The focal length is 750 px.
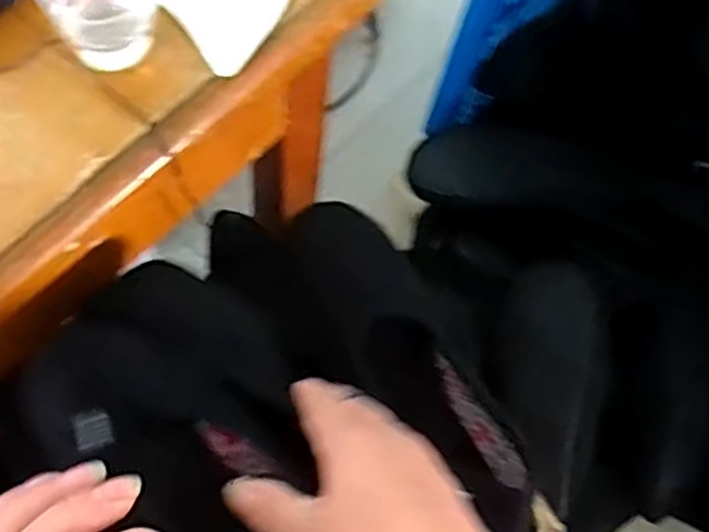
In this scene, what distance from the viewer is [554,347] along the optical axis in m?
0.733

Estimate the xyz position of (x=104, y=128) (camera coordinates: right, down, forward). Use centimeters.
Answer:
(-12.3, -6.7, 36.1)

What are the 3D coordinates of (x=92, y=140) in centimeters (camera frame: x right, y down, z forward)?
(-12.7, -6.1, 35.6)

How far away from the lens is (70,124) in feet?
1.170

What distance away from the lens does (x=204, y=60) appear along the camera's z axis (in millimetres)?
384

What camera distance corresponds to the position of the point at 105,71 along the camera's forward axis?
1.227ft

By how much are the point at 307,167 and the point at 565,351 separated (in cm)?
31.2

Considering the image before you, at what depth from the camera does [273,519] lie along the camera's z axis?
329 mm

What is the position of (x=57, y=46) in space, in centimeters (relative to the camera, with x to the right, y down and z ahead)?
(-15.2, -11.2, 37.7)

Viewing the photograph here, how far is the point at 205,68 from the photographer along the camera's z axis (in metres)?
0.384

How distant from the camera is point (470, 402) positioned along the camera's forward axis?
0.503 meters

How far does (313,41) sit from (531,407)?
446mm

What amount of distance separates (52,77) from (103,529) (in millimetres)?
224

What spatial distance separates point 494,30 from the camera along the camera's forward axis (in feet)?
2.756

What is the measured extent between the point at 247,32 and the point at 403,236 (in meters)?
0.571

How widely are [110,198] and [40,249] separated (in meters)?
0.042

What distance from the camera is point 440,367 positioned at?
20.10 inches

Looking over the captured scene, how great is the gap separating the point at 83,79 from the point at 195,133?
6.1cm
